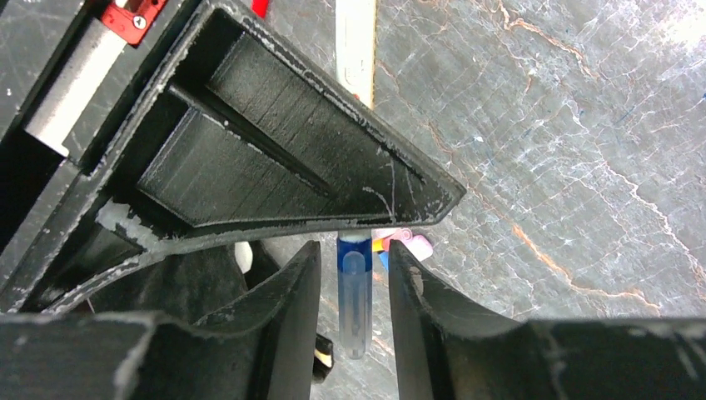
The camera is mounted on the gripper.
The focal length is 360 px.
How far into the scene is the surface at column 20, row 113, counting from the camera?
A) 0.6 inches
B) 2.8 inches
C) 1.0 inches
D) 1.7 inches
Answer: B
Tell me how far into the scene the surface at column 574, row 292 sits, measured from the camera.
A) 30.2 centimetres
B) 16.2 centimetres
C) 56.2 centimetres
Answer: A
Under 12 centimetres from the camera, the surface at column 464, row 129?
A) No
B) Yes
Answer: A
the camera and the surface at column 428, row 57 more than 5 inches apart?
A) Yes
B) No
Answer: A
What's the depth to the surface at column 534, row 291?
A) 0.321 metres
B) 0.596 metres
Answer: A
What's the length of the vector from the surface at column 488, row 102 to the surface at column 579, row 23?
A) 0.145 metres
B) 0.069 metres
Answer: B
